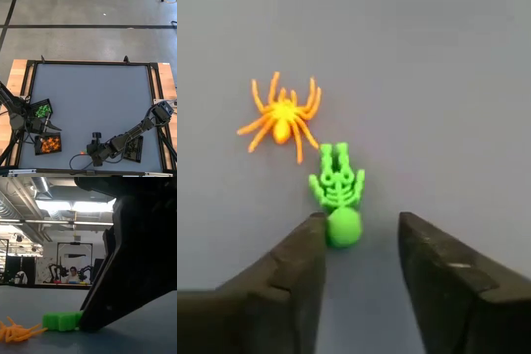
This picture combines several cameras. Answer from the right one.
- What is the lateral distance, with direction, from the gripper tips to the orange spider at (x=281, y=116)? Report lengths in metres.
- left: 0.030 metres
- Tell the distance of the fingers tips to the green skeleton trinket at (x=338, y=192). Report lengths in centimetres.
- about 1.5 centimetres
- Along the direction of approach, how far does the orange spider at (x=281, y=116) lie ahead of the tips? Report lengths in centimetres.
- about 2.4 centimetres
